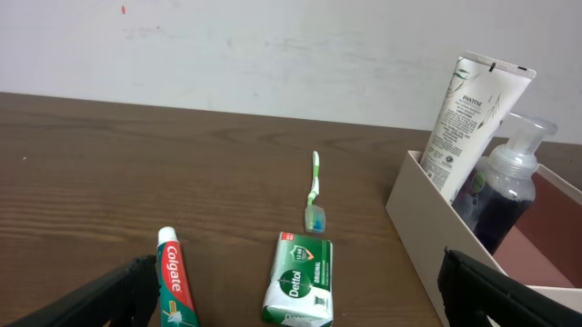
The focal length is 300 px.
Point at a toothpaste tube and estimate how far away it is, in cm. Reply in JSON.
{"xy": [176, 302], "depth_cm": 23.5}
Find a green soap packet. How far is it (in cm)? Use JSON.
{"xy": [297, 304], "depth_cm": 23.7}
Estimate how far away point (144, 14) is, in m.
0.498
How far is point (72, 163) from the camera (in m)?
0.396
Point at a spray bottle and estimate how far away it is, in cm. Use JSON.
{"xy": [496, 196], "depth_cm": 29.8}
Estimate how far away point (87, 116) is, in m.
0.514
